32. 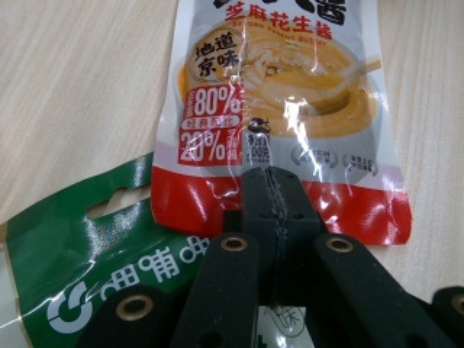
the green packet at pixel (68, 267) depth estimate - 3.7 in
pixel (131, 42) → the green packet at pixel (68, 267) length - 3.8 in
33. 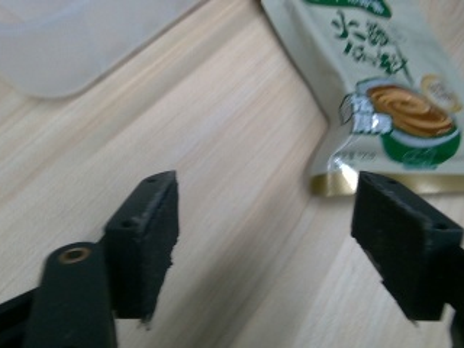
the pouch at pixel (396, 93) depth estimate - 6.7 in
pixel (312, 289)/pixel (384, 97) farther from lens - pixel (384, 97)
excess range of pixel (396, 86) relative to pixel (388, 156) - 0.9 in
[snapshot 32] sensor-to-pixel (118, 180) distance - 4.4 in
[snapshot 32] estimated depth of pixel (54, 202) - 4.2 in
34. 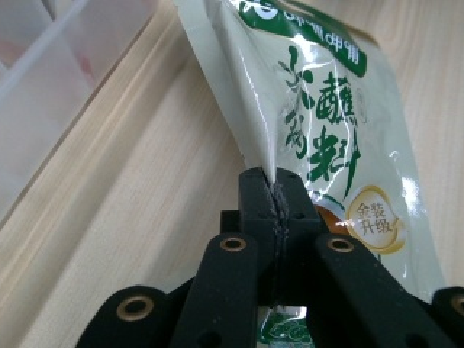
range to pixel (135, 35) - 6.5 in
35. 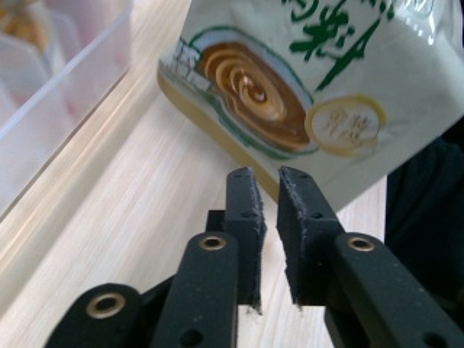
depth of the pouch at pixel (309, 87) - 5.2 in
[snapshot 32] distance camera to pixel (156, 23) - 5.6 in
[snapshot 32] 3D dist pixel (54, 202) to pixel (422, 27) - 7.2 in
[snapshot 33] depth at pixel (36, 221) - 5.3 in
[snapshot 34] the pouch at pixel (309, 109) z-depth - 4.5 in
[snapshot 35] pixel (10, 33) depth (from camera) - 6.1 in
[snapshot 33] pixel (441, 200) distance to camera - 6.4 in
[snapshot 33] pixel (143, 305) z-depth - 2.8 in
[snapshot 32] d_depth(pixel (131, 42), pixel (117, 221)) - 1.4 in
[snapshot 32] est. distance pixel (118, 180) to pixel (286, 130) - 2.4 in
